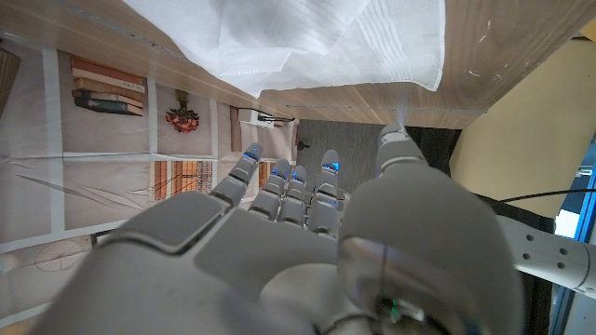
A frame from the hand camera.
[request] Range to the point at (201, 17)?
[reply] It's roughly 0.170 metres from the lens.
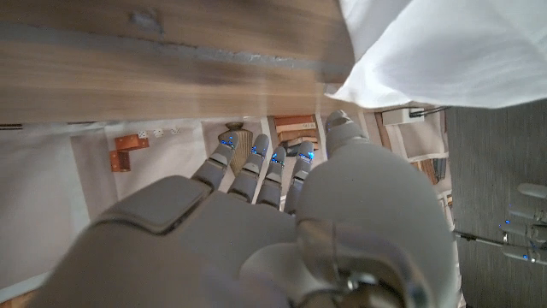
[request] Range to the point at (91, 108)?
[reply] It's roughly 0.233 metres from the lens.
